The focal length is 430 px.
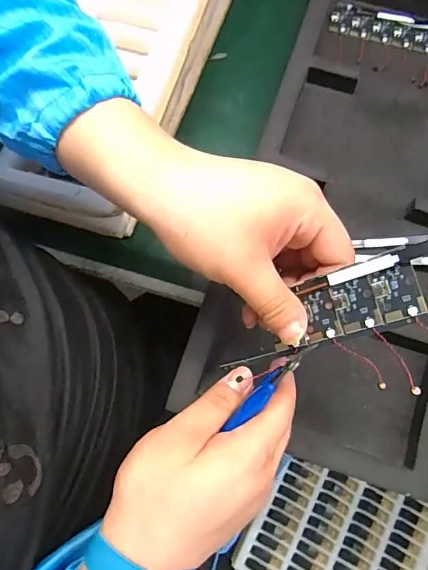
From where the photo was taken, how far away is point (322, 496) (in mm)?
863

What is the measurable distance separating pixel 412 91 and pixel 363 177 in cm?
11.9

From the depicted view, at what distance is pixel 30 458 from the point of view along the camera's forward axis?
24.1 centimetres

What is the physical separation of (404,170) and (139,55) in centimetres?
25.7

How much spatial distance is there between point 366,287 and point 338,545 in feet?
2.687

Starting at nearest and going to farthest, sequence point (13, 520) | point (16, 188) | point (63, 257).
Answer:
point (13, 520)
point (16, 188)
point (63, 257)

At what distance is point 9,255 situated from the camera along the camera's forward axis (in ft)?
1.100

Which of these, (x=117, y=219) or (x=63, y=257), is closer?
(x=117, y=219)

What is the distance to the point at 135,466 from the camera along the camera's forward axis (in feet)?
0.774

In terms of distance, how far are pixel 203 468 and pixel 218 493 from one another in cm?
1.6

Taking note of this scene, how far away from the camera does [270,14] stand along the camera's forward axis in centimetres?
48.3

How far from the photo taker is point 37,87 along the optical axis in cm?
22.7

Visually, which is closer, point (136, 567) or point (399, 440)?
point (136, 567)

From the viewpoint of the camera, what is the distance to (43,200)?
352 millimetres

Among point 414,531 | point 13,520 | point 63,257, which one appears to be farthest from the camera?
point 414,531

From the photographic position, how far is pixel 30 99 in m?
0.231

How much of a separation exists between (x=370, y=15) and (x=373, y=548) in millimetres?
912

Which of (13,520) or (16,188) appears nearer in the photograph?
(13,520)

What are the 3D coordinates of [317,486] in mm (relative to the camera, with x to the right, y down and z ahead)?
(216, 420, 871)

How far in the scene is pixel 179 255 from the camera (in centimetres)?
23.6

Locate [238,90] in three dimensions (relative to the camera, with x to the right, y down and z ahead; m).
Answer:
(0.026, -0.202, 0.448)

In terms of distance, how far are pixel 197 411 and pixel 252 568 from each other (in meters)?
0.757

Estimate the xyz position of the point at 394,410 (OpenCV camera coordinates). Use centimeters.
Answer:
(15.7, 10.9, 36.4)
